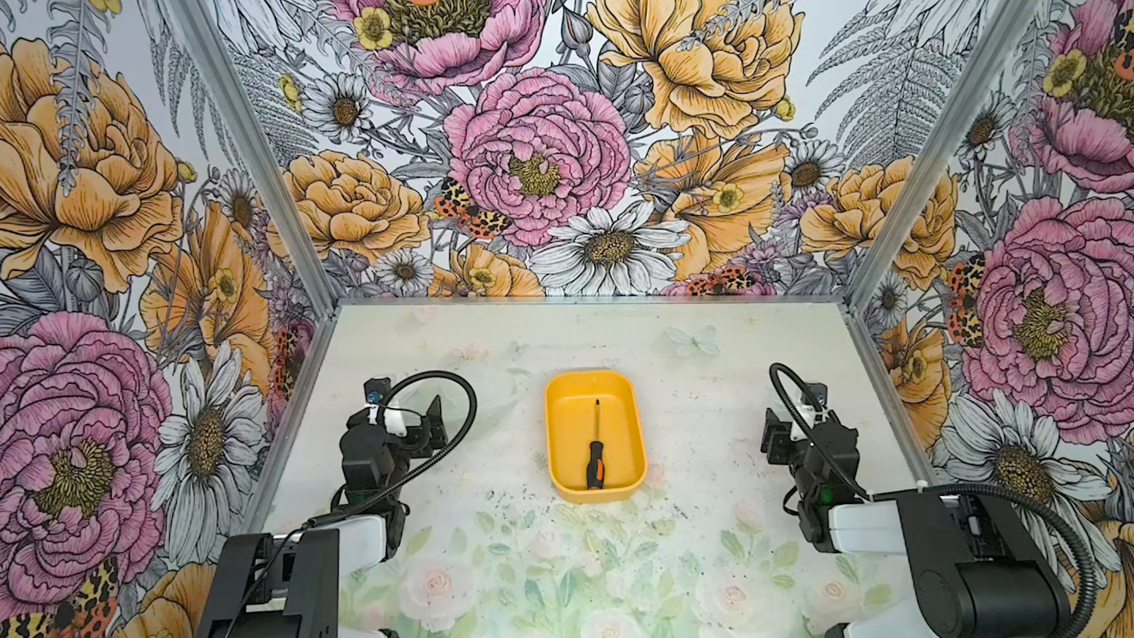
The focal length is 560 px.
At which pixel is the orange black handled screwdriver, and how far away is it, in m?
(597, 468), 0.939 m
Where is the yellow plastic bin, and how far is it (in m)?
(569, 403), 1.053 m
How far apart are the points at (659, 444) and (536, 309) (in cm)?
43.5
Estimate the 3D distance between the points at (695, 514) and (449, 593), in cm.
41.1
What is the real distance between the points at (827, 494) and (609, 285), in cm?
66.5
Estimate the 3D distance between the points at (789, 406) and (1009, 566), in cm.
26.0
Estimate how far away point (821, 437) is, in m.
0.739
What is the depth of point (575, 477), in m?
0.951
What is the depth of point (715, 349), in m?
1.157
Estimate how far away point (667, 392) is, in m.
1.093
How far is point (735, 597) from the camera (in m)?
0.841
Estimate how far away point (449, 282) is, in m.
1.252
